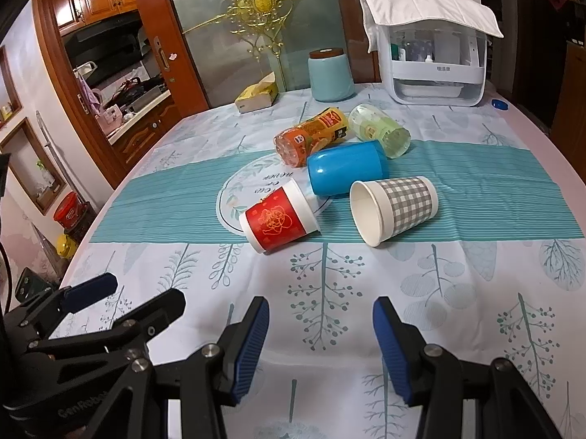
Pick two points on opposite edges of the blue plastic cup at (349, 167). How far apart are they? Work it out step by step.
Actual span: about 10.3 cm
Edge pixels: (309, 179), (387, 157)
Span in pixels = sqrt((387 - 309)^2 + (179 - 157)^2) = 81 px
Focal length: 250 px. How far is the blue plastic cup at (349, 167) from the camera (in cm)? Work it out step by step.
Distance from the camera = focal length * actual span / span in pixels = 250 * 10.3 / 81 = 31.8 cm
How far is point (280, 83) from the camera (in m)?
0.708
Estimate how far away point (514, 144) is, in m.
0.368
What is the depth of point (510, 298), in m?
0.208
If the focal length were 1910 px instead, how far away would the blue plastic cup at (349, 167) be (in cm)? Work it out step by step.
Distance from the camera = focal length * actual span / span in pixels = 1910 * 10.3 / 81 = 242.9 cm
